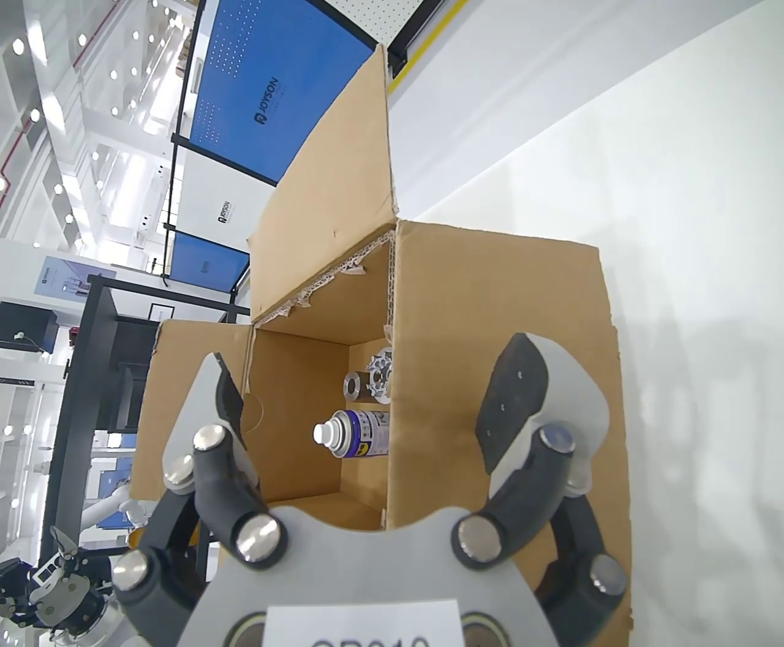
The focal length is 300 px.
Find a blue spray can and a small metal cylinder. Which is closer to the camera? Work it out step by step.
Blue spray can: at (358, 435), depth ≈ 27.2 cm
Small metal cylinder: at (353, 386), depth ≈ 39.7 cm
Comparison: 27.2 < 39.7
Closer to the camera: blue spray can
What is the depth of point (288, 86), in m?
1.978
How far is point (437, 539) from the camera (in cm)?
6.2
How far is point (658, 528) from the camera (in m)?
0.166
